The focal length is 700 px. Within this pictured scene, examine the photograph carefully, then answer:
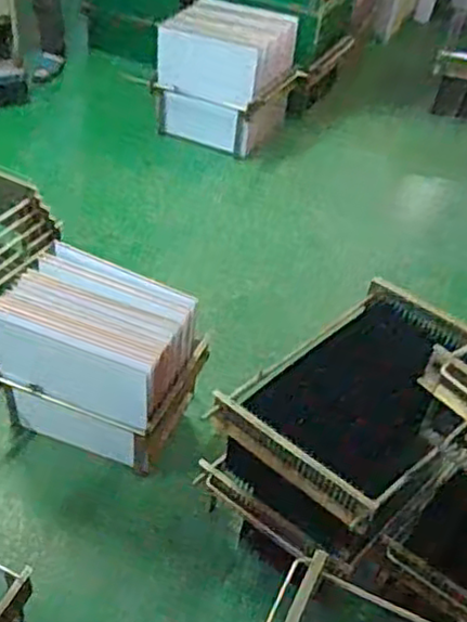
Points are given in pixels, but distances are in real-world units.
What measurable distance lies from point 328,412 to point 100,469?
2.304ft

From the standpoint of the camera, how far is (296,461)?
1463mm

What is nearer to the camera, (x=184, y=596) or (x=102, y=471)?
(x=184, y=596)

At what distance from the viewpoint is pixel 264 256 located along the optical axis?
9.337 ft

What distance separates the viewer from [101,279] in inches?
74.98

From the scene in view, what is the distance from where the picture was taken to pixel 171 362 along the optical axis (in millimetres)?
1821

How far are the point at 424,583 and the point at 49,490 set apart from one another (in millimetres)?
1007

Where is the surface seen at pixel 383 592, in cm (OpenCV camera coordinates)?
(35.0, 63.8, 158.0)

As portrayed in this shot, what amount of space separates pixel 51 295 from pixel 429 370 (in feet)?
3.188

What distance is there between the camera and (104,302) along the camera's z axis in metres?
1.888

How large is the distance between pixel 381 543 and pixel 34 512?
36.06 inches

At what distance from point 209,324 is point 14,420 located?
2.666ft

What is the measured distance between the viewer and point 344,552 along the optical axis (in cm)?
154.8

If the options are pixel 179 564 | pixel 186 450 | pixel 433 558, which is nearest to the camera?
pixel 433 558

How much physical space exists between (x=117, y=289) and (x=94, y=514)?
2.023 ft

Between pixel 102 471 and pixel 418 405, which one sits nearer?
pixel 418 405

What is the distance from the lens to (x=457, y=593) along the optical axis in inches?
59.02

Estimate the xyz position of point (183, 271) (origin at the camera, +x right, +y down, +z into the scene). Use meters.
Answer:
(-0.183, -0.138, 2.633)

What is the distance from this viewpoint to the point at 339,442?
1604 millimetres

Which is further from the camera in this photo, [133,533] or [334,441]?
[133,533]

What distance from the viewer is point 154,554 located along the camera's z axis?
1777 mm

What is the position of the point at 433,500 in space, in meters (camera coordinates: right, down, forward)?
(0.437, 0.413, 1.568)

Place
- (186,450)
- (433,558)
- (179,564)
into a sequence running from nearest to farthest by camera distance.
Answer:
1. (433,558)
2. (179,564)
3. (186,450)
